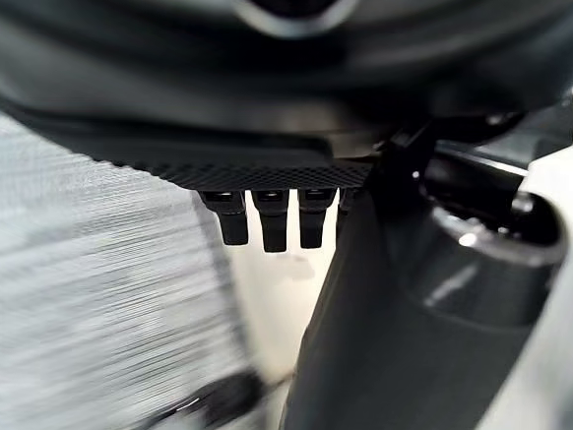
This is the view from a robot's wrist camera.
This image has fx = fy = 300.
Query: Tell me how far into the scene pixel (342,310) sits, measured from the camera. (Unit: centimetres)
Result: 7.0
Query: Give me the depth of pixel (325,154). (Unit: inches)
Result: 2.5
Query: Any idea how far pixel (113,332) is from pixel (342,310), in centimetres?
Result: 66.5
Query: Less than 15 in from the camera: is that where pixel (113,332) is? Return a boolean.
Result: False
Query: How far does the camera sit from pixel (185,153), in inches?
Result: 2.6
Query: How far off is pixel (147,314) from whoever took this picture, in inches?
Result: 24.3
